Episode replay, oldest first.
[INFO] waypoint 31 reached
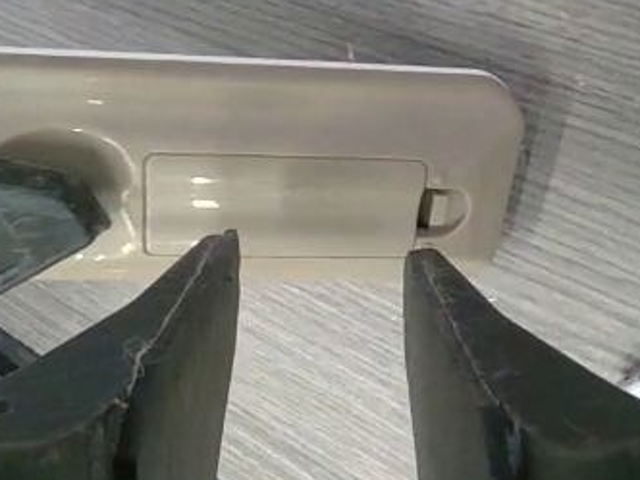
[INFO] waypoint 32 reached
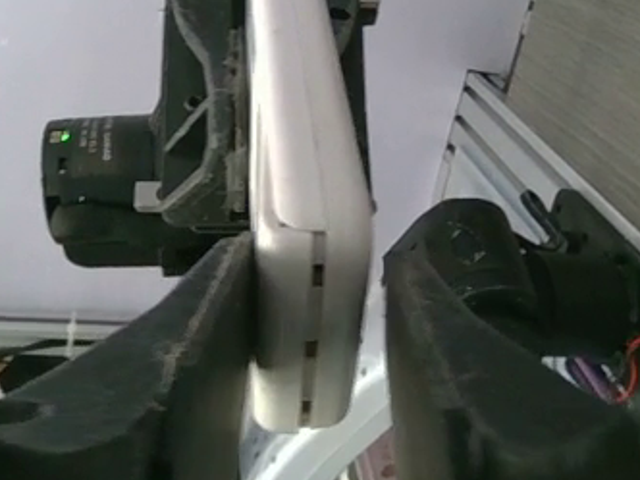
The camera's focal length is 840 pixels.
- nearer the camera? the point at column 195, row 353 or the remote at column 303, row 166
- The point at column 195, row 353.
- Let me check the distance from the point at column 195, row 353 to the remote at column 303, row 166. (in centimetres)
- About 4.9 cm.
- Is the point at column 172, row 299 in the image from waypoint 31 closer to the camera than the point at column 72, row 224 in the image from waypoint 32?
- Yes.
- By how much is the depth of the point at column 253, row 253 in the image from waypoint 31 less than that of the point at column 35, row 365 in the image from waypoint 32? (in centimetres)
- 62.5 cm.
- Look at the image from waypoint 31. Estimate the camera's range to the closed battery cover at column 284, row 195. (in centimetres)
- About 16.5 cm.
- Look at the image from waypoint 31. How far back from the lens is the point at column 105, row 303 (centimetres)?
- About 31.1 cm.
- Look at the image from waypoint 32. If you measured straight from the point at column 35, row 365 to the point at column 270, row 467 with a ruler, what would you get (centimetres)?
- About 33.3 cm.
